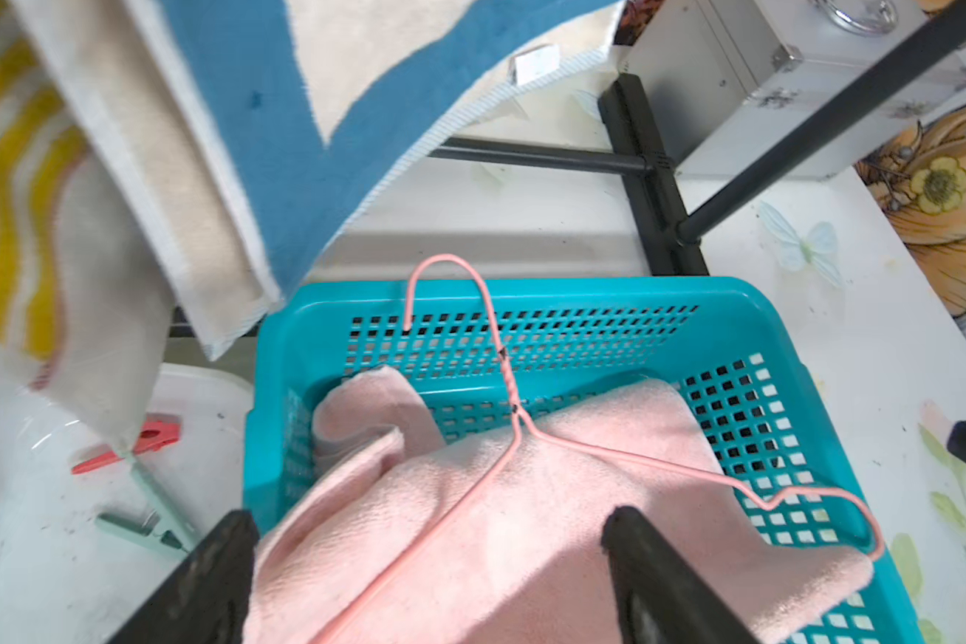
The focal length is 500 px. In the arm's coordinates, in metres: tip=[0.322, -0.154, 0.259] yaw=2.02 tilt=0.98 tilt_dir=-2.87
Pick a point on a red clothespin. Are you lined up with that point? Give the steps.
Red clothespin: at (159, 433)
Spot straight below the gripper: (359, 541)
Error right in the picture ≈ -0.113 m
Error up in the picture ≈ 0.054 m
Picture right, in the arm's axes = (cos(yaw), sin(yaw)) = (cos(2.02), sin(2.02)) = (-0.434, 0.901)
Picture up, in the arm's axes = (-sin(yaw), cos(yaw)) = (-0.901, -0.434)
Move = error right × picture right + error up × picture up = -0.113 × (-0.434, 0.901) + 0.054 × (-0.901, -0.434) = (0.000, -0.125) m
New position = tip + move = (0.322, -0.154) + (0.000, -0.125) = (0.322, -0.279) m
Distance to move = √(0.000² + (-0.125)²) = 0.125 m
Lined up (within 0.02 m)? 0.125 ≥ 0.02, so no
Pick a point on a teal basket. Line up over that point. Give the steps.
Teal basket: at (593, 335)
Spot straight below the gripper: (359, 541)
Error right in the picture ≈ 0.166 m
Error up in the picture ≈ 0.122 m
Picture right, in the arm's axes = (cos(yaw), sin(yaw)) = (cos(2.02), sin(2.02)) = (-0.434, 0.901)
Picture up, in the arm's axes = (-sin(yaw), cos(yaw)) = (-0.901, -0.434)
Move = error right × picture right + error up × picture up = 0.166 × (-0.434, 0.901) + 0.122 × (-0.901, -0.434) = (-0.182, 0.097) m
New position = tip + move = (0.322, -0.154) + (-0.182, 0.097) = (0.140, -0.057) m
Distance to move = √((-0.182)² + 0.097²) = 0.206 m
Lined up to begin with (within 0.02 m)? 0.206 ≥ 0.02, so no
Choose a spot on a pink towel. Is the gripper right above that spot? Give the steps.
Pink towel: at (489, 634)
Spot straight below the gripper: (359, 541)
Error right in the picture ≈ 0.074 m
Error up in the picture ≈ -0.039 m
Picture right, in the arm's axes = (cos(yaw), sin(yaw)) = (cos(2.02), sin(2.02)) = (-0.434, 0.901)
Picture up, in the arm's axes = (-sin(yaw), cos(yaw)) = (-0.901, -0.434)
Move = error right × picture right + error up × picture up = 0.074 × (-0.434, 0.901) + (-0.039) × (-0.901, -0.434) = (0.003, 0.084) m
New position = tip + move = (0.322, -0.154) + (0.003, 0.084) = (0.325, -0.070) m
Distance to move = √(0.003² + 0.084²) = 0.084 m
Lined up (within 0.02 m)? 0.084 ≥ 0.02, so no
